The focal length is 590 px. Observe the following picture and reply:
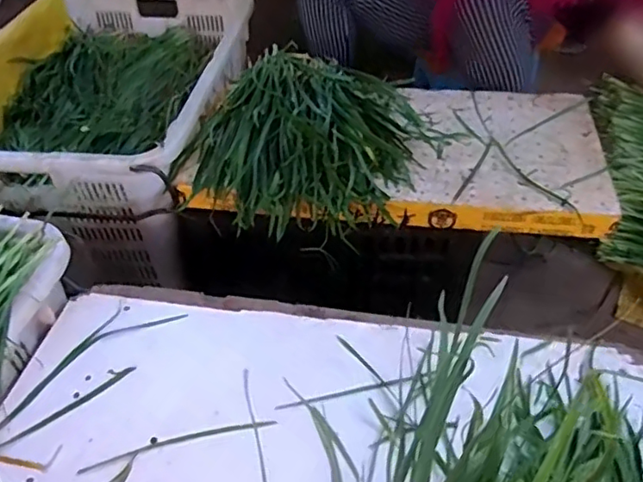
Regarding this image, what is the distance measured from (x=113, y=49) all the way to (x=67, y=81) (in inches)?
5.39

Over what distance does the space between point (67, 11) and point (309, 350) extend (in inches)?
39.32

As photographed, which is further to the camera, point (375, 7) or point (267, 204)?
point (375, 7)

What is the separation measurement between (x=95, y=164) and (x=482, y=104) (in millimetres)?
629

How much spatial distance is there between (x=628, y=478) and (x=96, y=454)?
500 mm

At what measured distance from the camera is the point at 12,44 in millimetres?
1155

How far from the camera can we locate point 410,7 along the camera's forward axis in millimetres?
1214

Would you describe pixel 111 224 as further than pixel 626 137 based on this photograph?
No

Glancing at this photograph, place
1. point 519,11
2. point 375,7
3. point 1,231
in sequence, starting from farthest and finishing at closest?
1. point 375,7
2. point 519,11
3. point 1,231

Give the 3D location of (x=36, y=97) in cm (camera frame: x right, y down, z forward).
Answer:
(-54.9, -27.7, 113.6)

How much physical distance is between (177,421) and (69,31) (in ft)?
3.258

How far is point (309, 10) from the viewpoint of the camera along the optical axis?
3.833ft

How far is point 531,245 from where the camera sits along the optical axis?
1.136 m

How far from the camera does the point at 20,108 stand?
1.123 metres

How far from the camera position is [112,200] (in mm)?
927

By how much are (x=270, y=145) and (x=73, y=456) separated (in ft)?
1.592

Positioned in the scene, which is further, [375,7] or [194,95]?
[375,7]

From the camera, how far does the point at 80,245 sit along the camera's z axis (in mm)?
748

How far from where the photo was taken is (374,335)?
67.7 centimetres

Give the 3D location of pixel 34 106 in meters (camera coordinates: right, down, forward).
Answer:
(-0.550, -0.258, 1.127)

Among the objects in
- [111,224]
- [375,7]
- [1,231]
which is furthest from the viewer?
[375,7]

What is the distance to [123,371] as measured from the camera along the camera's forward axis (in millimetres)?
653

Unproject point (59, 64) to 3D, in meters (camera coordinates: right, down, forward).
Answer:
(-0.540, -0.365, 1.213)
